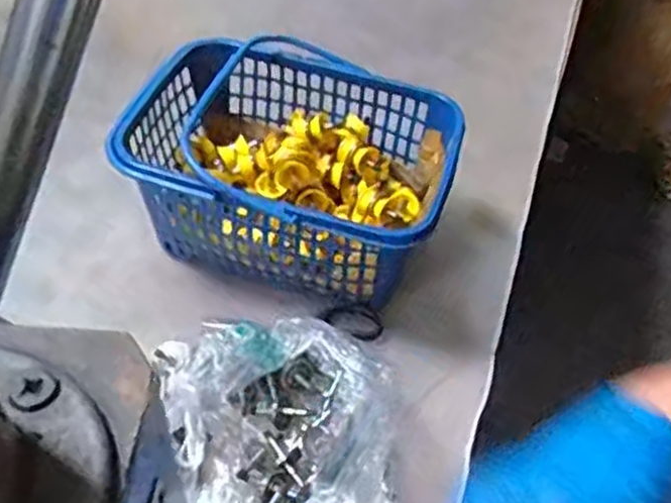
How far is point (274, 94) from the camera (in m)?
0.545
